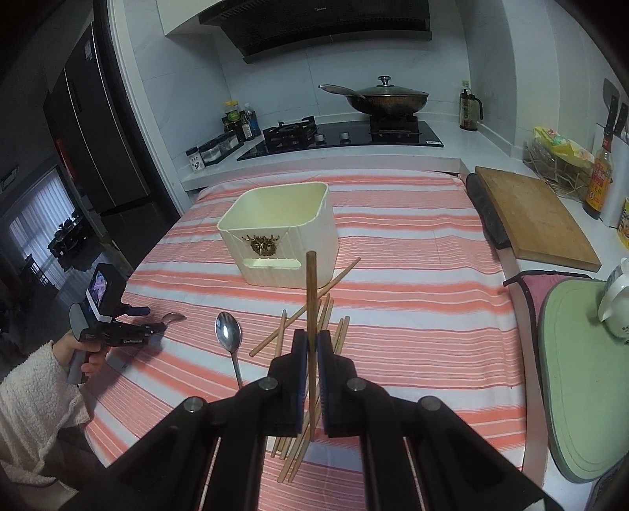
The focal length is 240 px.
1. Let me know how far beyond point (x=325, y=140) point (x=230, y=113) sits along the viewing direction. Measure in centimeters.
21.7cm
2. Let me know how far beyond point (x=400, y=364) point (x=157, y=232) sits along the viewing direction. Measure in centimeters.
79.3cm
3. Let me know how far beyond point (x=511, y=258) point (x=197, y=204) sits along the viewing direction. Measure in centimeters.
48.5cm
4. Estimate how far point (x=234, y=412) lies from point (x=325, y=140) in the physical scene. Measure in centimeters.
88.2cm
